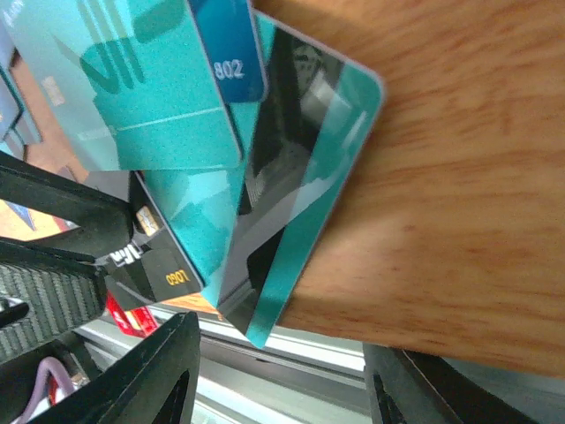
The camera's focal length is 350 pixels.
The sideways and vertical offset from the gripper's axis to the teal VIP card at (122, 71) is 0.038 m to the left and 0.066 m up.
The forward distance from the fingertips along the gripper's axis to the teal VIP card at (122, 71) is 0.016 m.
